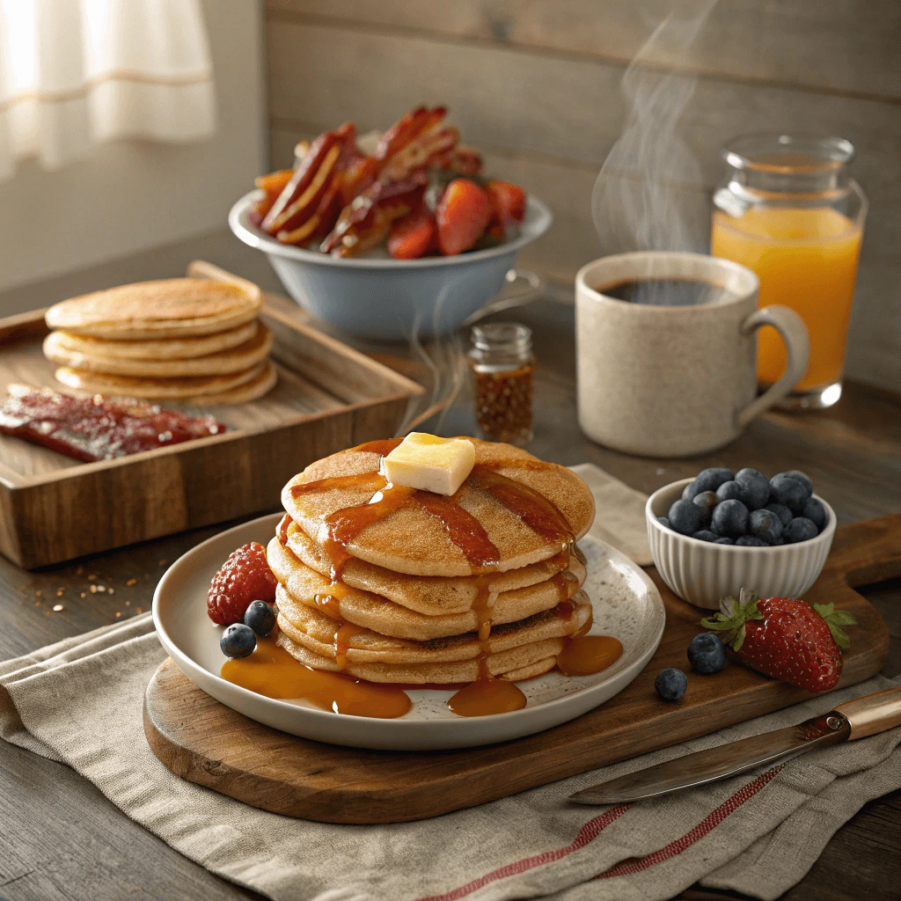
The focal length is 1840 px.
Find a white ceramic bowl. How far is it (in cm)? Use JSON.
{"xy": [427, 712], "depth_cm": 75.1}
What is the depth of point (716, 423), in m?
1.01
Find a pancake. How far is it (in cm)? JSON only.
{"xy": [427, 650], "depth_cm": 75.0}
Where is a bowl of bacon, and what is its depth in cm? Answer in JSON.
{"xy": [391, 229], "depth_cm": 111.6}
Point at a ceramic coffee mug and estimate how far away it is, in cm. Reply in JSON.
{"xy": [675, 355], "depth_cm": 98.8}
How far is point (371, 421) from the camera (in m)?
0.99
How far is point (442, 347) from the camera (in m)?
1.16
